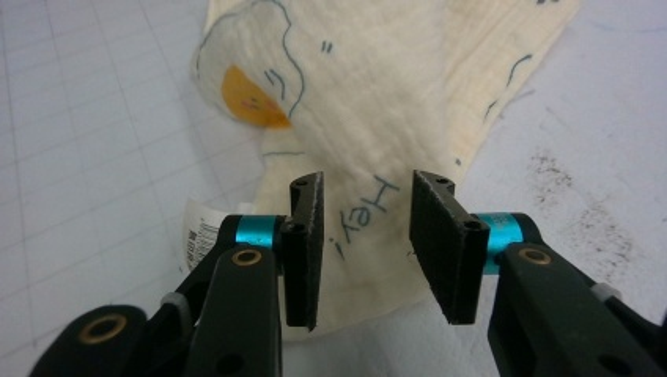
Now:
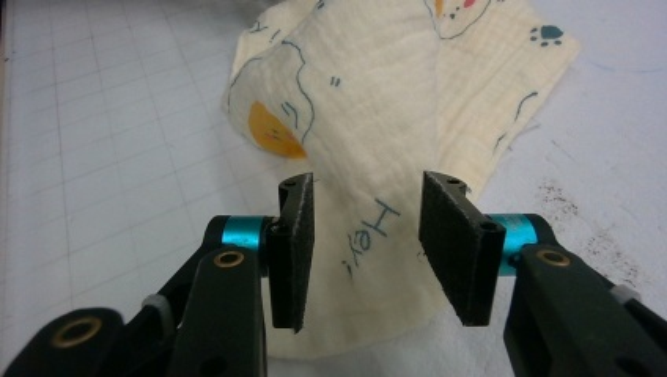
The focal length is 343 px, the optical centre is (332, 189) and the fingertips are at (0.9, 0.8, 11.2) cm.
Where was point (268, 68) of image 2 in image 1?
[246, 28]
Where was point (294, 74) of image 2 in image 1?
[280, 38]
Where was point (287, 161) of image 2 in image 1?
[265, 131]
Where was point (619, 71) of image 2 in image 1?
[618, 31]
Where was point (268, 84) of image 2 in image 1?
[247, 46]
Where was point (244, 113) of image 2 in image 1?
[217, 79]
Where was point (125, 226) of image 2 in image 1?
[86, 209]
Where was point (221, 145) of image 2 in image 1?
[189, 116]
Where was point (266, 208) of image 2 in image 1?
[240, 185]
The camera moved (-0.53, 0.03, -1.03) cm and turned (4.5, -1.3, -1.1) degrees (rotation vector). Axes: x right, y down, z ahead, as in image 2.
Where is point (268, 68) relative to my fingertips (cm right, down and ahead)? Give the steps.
Match in image 1: (246, 28)
Lens distortion: small
With the camera's turn undone = (246, 28) rotated by (-4.5, 1.3, 1.1) degrees = (260, 59)
Parallax in y = 59 − 68 = -9 px, too small to triangulate
Estimated depth ≈ 13.9 cm
Right of the camera = (x − centre x) × depth ÷ focal length = (268 − 332) × 13.9 ÷ 343 = -2.6 cm
Down from the camera = (y − centre y) × depth ÷ focal length = (68 − 189) × 13.9 ÷ 343 = -4.9 cm
Offset = (right, down, depth) − fingertips = (-2.6, -4.9, 13.9) − (0.9, 0.8, 11.2) = (-3.5, -5.7, 2.7) cm
Between the fingers? no
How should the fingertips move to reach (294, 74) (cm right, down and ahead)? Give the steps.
Match in image 1: (280, 38)
Lens distortion: small
With the camera's turn undone = (280, 38) rotated by (-4.5, 1.3, 1.1) degrees = (292, 69)
Parallax in y = 69 − 74 = -5 px, too small to triangulate
Estimated depth ≈ 13.3 cm
Right of the camera = (x − centre x) × depth ÷ focal length = (294 − 332) × 13.3 ÷ 343 = -1.5 cm
Down from the camera = (y − centre y) × depth ÷ focal length = (74 − 189) × 13.3 ÷ 343 = -4.5 cm
Offset = (right, down, depth) − fingertips = (-1.5, -4.5, 13.3) − (0.9, 0.8, 11.2) = (-2.4, -5.3, 2.1) cm
Between the fingers? no
